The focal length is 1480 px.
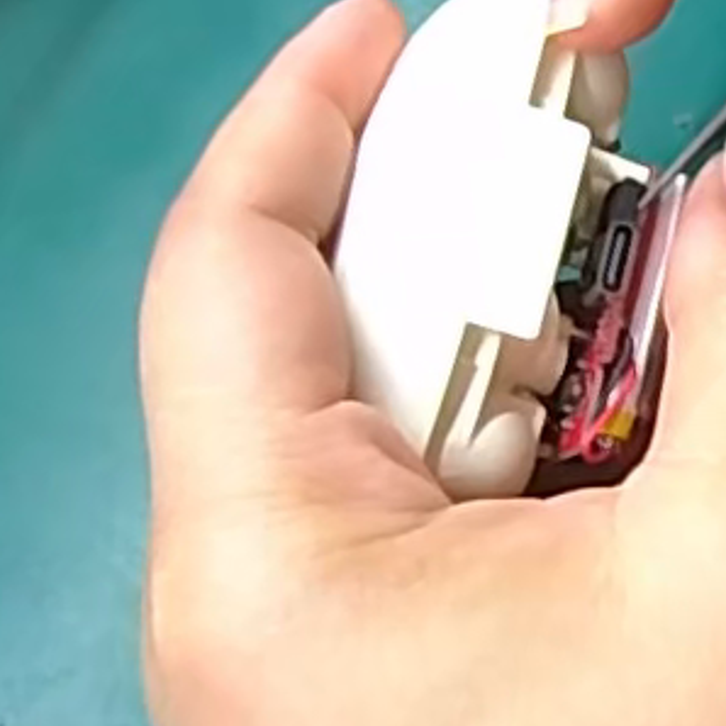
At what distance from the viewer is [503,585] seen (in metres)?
0.13

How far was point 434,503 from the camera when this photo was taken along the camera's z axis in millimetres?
142

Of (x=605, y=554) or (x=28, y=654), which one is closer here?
(x=605, y=554)

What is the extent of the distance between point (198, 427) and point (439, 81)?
5.3 centimetres

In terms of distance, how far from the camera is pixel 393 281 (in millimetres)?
158

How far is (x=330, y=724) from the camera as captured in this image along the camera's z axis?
0.13m

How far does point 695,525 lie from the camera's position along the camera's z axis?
5.27 inches

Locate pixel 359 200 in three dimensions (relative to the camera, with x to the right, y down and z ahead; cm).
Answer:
(0.0, -1.8, 16.4)

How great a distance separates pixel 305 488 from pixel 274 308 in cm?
2.0

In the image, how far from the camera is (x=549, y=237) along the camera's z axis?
0.16 meters

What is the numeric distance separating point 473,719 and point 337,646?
0.01 metres

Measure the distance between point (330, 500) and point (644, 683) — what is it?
3.3 centimetres

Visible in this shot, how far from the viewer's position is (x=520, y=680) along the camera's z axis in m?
0.13

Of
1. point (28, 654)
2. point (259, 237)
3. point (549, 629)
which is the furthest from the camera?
point (28, 654)

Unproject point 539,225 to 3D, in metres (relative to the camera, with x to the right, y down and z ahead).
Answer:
(0.019, -0.015, 0.160)

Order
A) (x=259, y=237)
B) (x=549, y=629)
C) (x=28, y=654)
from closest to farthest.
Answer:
(x=549, y=629), (x=259, y=237), (x=28, y=654)

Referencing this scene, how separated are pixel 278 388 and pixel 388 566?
0.068ft

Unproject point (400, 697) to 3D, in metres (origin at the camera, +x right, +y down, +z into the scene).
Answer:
(0.003, 0.028, 0.128)

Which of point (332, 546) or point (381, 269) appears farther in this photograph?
point (381, 269)

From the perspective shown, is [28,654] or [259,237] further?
[28,654]

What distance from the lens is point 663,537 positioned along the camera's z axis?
134 millimetres

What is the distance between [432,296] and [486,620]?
0.04m

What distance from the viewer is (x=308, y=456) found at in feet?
0.46
